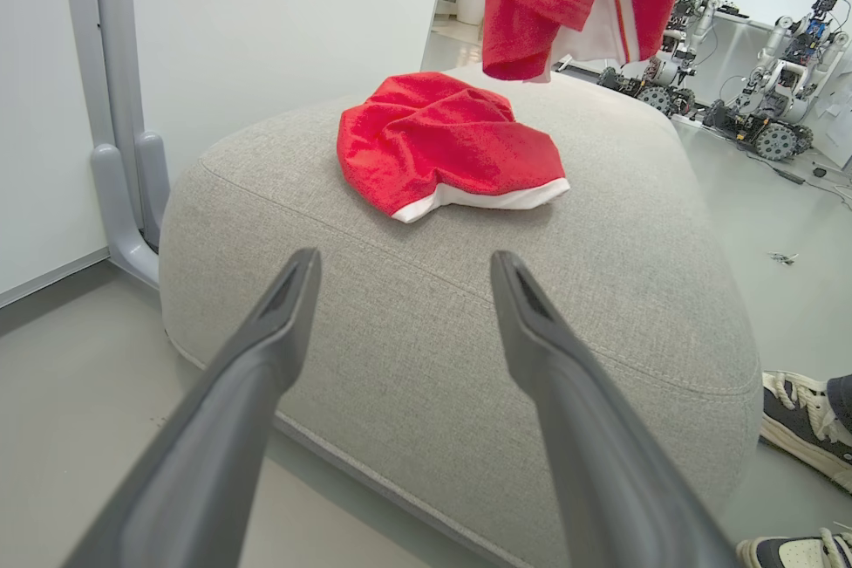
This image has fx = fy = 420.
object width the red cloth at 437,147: 0.172m.
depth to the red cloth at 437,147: 0.345m.
